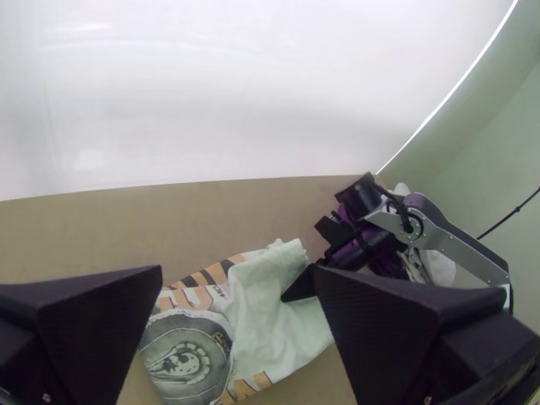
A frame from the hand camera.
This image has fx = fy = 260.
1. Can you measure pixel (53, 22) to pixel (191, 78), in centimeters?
28.7 cm
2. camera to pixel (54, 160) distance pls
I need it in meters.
0.418 m
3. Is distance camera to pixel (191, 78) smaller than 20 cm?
nope
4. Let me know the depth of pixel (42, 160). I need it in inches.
15.7 in
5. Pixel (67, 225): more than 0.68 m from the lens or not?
nope
